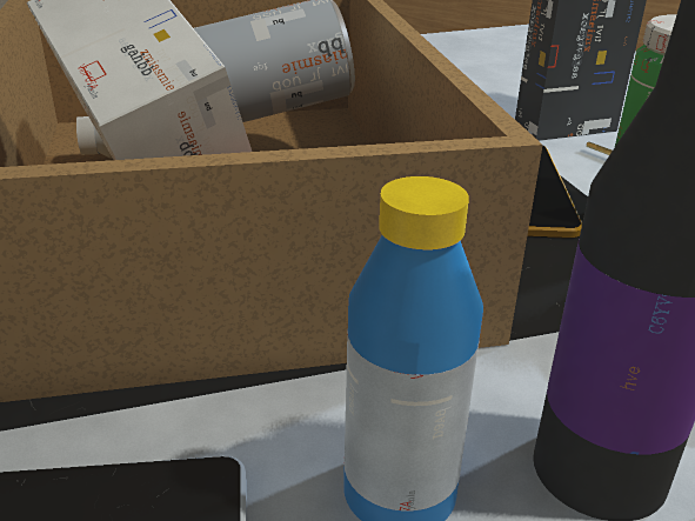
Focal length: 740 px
Tell me if pixel <312, 319> is farther away than the bottle @ <411, 360>. -> yes
What distance is the box @ <140, 67> from the camera at, in cm? A rough figure will do. -> Somewhere near 37 cm.
Now find how far the box @ <140, 67> is from pixel <576, 451>. [cm] A rough figure will do. -> Best guess: 27 cm.
Am I right that pixel <108, 69> is closer to the camera than pixel <576, 451>, or not? -> no
Pixel <520, 405> from the bottle @ <411, 360>, distance, in cm? A rough figure will do. -> 14 cm or so.
